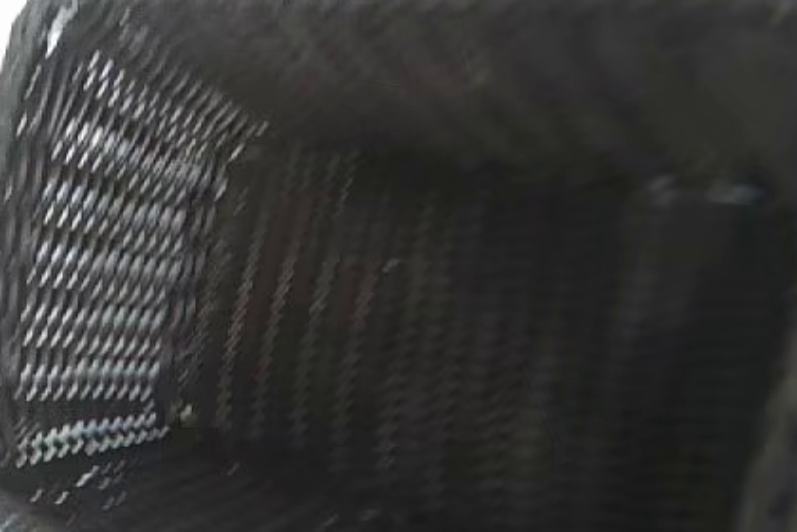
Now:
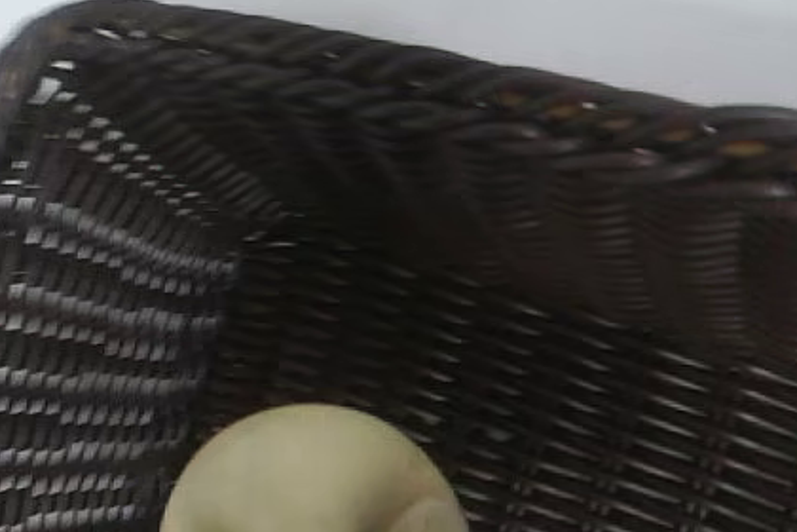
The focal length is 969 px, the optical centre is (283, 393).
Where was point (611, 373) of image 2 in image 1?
[489, 200]
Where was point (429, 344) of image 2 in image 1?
[363, 207]
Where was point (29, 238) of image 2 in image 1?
[53, 153]
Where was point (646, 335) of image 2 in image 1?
[508, 164]
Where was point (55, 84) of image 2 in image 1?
[61, 35]
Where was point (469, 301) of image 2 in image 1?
[388, 167]
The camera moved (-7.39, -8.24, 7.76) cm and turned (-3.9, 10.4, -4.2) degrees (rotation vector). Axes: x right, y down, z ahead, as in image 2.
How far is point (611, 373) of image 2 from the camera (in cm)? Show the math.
In image 1: (489, 200)
Lens distortion: small
With the camera's turn undone = (489, 200) rotated by (3.9, -10.4, 4.2) degrees = (328, 145)
Disparity in x = 328 − 611 = -283 px
Pixels from centre = 328 − 283 = 45 px
Depth = (focal length × move right − pixels from centre × move ahead) / disparity = (969 × (-7.39) − 45 × 7.76) / (-283) = (-7160.91 − 349.2) / (-283) = -7510.11 / (-283) = 26.5 cm
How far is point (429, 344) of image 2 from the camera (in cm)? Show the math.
In image 1: (363, 207)
Lens distortion: small
With the camera's turn undone = (363, 207) rotated by (3.9, -10.4, 4.2) degrees = (203, 137)
Disparity in x = 203 − 429 = -226 px
Pixels from centre = 203 − 283 = -80 px
Depth = (focal length × move right − pixels from centre × move ahead) / disparity = (969 × (-7.39) − (-80) × 7.76) / (-226) = (-7160.91 − (-620.8)) / (-226) = -6540.11 / (-226) = 28.9 cm
